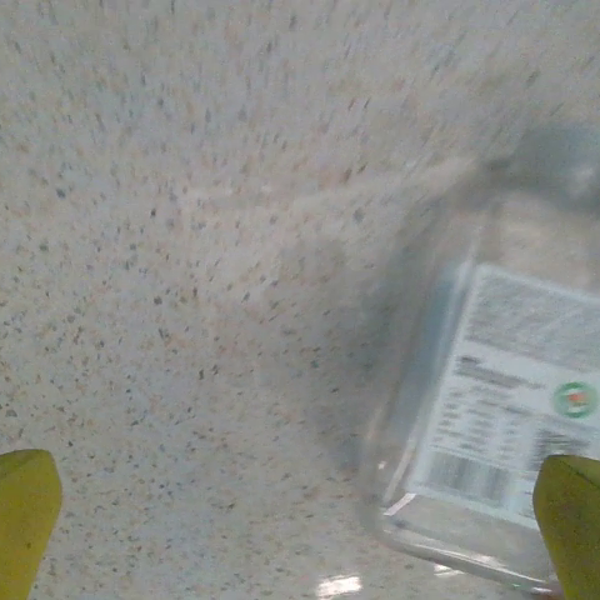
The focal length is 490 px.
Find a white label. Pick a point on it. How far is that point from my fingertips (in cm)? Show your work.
Where the fingertips would meet: at (295, 478), depth ≈ 9.3 cm
White label: at (540, 363), depth ≈ 16.7 cm
Ahead = object depth − fingertip depth = 16.7 − 9.3 = 7.4 cm
Right of the fingertips ≈ 8.6 cm
Down from the fingertips ≈ -1.2 cm
Straight-line distance = √(ahead² + right² + down²) = √(7.4² + 8.6² + (-1.2)²) = 11.4 cm
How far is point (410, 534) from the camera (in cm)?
17.2
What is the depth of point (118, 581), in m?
0.23
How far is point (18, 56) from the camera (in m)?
0.22
